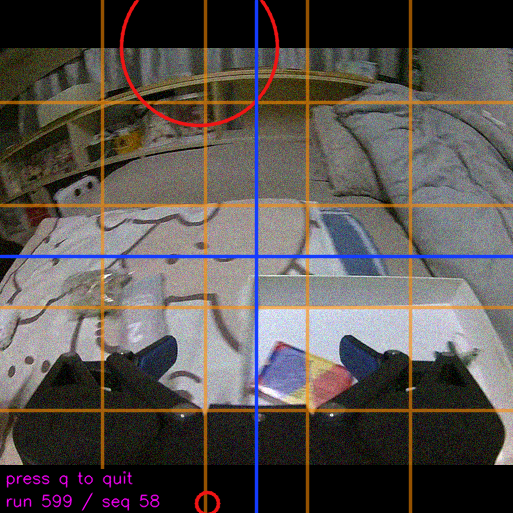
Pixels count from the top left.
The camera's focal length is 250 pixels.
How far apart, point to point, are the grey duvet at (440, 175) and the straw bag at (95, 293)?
They're about 661 mm apart.
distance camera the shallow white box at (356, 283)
I'd say 287 mm.
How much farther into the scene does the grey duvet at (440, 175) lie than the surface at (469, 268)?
129 mm behind.
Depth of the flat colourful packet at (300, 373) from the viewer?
It's about 219 mm away.
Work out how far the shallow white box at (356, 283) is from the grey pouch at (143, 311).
About 269 mm, straight-line.
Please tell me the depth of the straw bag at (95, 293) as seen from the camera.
Around 303 mm.
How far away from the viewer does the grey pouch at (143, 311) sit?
Estimated at 294 mm.
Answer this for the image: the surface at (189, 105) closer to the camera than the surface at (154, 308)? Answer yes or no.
no
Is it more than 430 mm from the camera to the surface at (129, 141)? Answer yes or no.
yes
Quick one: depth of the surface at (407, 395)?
Estimated at 52 mm.
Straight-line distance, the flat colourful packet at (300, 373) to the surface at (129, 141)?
Roughly 1161 mm in a straight line.
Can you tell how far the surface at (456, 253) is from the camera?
307 mm from the camera.
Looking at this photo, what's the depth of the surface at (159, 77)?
Estimated at 967 mm.
